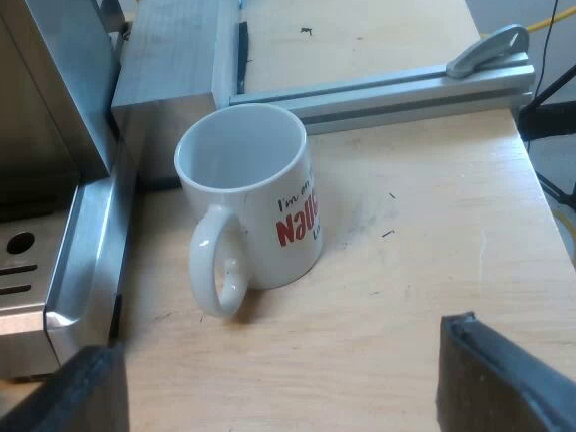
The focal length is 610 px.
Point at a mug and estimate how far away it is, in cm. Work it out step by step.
Location: (257, 226)
Edge pixels: (235, 106), (261, 289)
Apparent size = √((261 − 235)² + (289 − 106)²) = 185 px
Real size ≈ 12.1 cm
Distance from the camera = focal length × real size ÷ apparent size = 610 × 12.1 ÷ 185 = 39.9 cm
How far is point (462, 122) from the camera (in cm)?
49.0
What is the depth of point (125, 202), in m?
0.445
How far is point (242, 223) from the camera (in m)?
0.359
